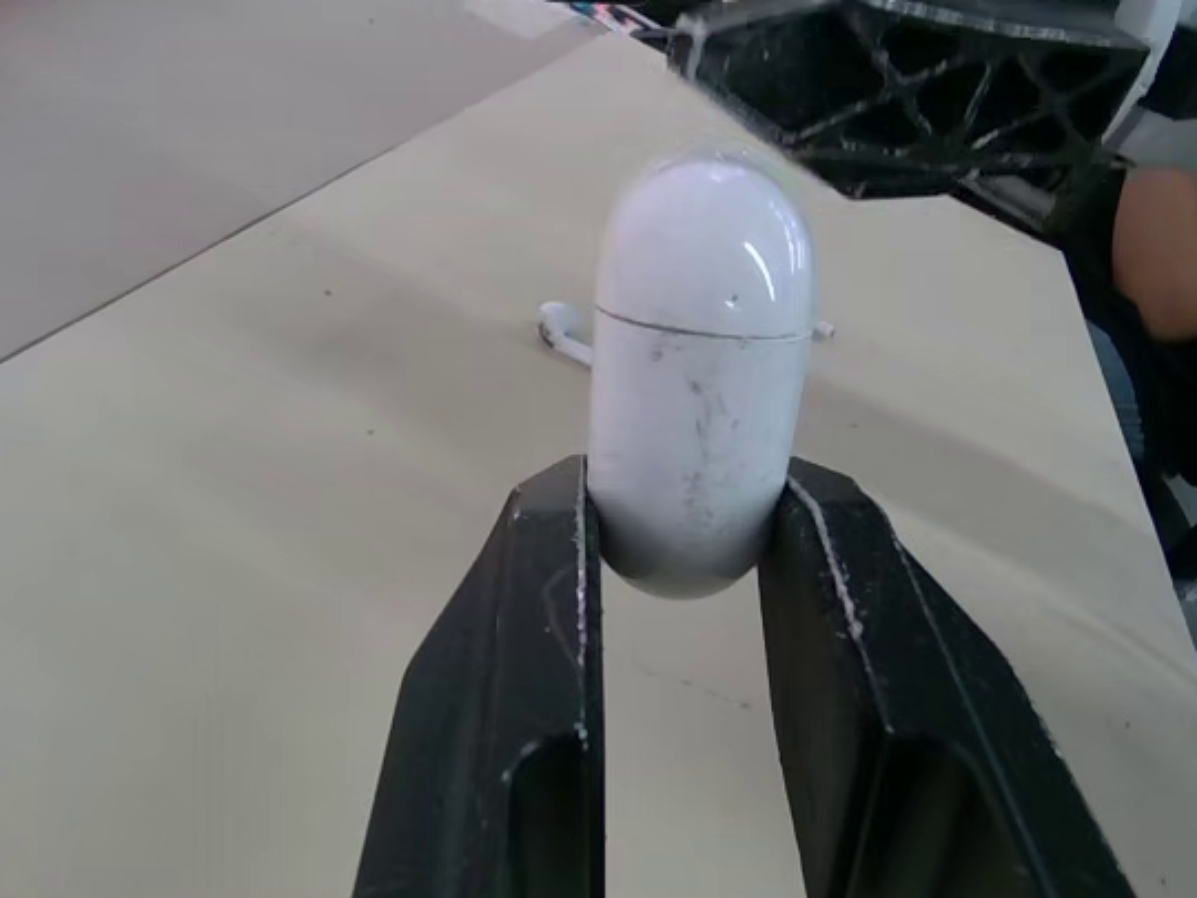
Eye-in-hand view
The white earbud case near (x=699, y=373) vs the small white earbud near (x=561, y=327), which is nearer the lens?

the white earbud case

What would you say the width of the white earbud case near (x=699, y=373) is?

2.0 centimetres

Need to know how long the white earbud case near (x=699, y=373) is before moving on.

4.3 centimetres

Distance of the small white earbud near (x=561, y=327) relative to the white earbud case near (x=699, y=373)?

24.1 centimetres

